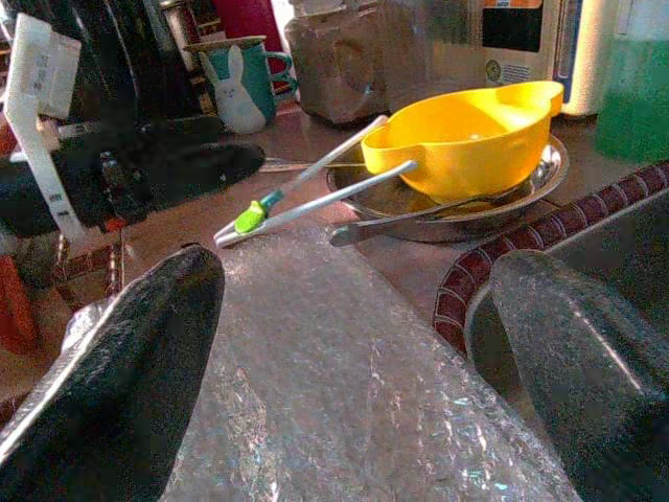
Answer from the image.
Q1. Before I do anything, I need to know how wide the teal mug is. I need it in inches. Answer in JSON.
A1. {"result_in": 4.1}

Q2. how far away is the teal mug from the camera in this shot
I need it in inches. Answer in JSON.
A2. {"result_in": 19.1}

